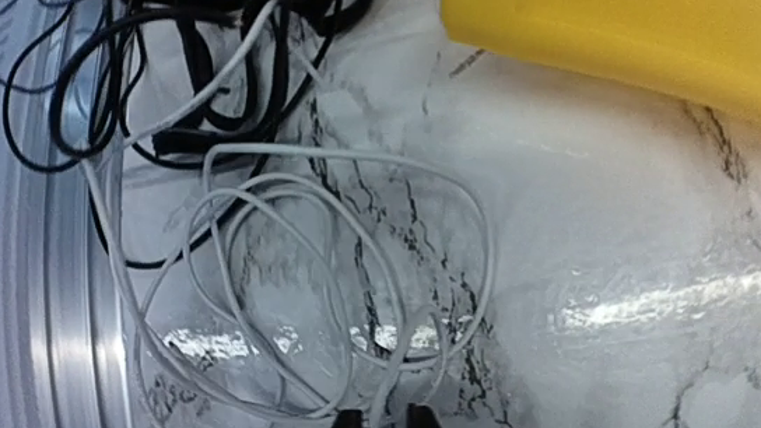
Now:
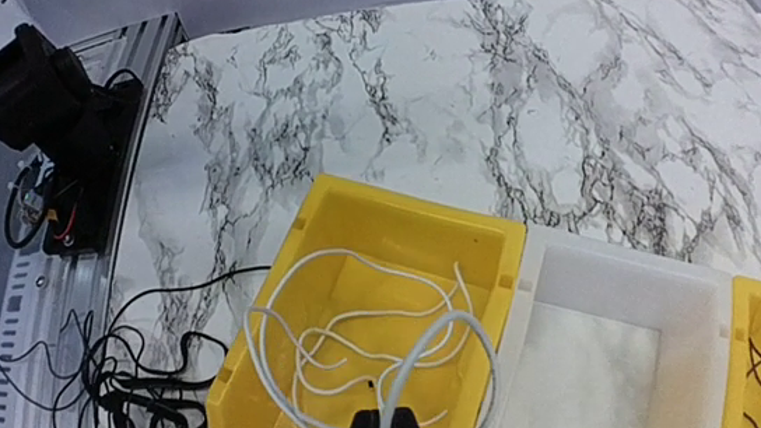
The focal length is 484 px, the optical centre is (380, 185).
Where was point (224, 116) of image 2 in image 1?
out of view
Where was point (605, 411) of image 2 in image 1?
out of view
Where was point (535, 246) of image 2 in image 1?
out of view
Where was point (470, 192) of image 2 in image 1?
out of view
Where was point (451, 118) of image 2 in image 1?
out of view
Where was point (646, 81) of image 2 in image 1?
out of view
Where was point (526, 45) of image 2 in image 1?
out of view
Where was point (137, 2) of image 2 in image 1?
out of view
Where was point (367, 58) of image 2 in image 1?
out of view
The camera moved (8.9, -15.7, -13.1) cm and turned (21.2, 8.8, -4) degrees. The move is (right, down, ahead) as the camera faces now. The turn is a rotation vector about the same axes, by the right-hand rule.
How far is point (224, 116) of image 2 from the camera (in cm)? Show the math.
In image 1: out of view, so can't triangulate
Depth ≈ 41.8 cm
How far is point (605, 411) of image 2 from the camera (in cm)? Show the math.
In image 1: out of view, so can't triangulate
Depth ≈ 24.8 cm
